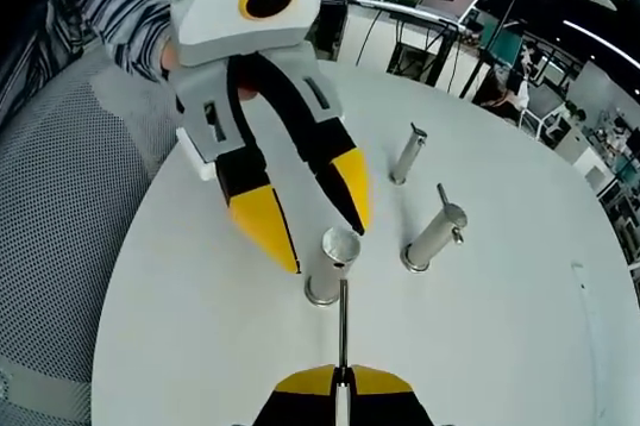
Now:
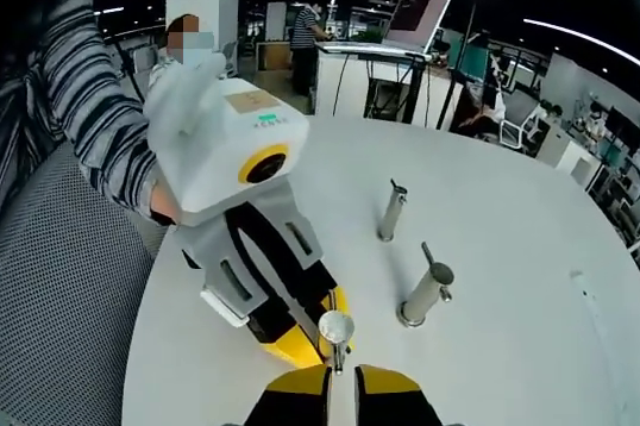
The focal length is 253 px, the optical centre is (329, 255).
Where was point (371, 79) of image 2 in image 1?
[398, 43]
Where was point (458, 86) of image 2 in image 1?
[485, 66]
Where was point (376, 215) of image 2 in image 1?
[390, 160]
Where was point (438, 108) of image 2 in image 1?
[462, 82]
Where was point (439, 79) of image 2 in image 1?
[467, 55]
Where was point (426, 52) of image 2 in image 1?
[460, 23]
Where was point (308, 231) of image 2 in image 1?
moved
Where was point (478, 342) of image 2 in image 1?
[479, 302]
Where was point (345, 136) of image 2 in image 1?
[366, 84]
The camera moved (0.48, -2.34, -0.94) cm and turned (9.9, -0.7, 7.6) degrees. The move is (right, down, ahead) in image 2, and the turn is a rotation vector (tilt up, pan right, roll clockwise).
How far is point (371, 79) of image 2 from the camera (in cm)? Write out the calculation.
Match in image 1: (398, 43)
Lens distortion: too large to triangulate
Depth by eye ~ 163.2 cm
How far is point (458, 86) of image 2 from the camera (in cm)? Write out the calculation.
Match in image 1: (485, 66)
Lens distortion: too large to triangulate
Depth by eye ~ 147.3 cm
